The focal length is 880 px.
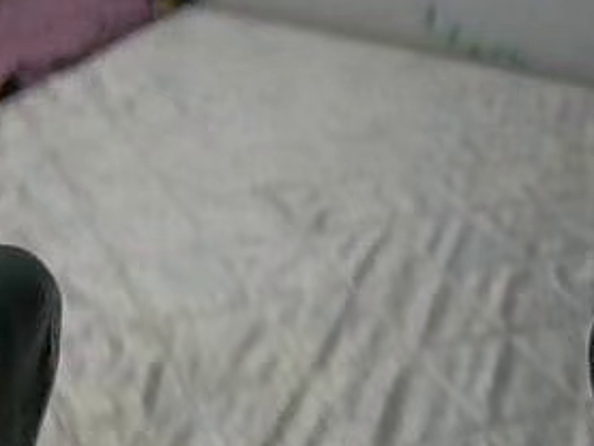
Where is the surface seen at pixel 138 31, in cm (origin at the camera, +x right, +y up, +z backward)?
(-23.6, 28.2, -129.2)

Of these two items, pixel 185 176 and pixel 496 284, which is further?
pixel 185 176

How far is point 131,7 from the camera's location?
128.6 centimetres

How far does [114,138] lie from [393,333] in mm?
435

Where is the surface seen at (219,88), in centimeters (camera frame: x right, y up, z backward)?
(-10.2, 17.3, -113.6)

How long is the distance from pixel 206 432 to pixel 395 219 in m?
0.356

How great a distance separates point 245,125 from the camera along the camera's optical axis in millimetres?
1045

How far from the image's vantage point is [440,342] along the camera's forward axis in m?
0.718

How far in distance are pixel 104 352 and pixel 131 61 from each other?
0.621 meters

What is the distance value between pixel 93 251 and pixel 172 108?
331 millimetres

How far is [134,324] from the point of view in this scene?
0.700 metres

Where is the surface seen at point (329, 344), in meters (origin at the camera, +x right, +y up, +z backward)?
(0.025, -0.098, -0.701)

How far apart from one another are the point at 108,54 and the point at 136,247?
49.5 centimetres

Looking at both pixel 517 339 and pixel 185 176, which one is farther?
pixel 185 176

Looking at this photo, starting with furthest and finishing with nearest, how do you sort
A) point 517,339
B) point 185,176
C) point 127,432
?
point 185,176 → point 517,339 → point 127,432

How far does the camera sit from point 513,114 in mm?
1152

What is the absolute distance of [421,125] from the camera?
1090 millimetres

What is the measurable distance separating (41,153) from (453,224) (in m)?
0.445

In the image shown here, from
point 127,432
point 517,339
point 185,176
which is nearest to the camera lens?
point 127,432

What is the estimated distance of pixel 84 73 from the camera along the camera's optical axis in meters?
1.140

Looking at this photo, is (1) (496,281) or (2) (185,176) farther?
(2) (185,176)

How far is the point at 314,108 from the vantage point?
1.107m

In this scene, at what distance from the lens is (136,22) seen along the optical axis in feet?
4.219
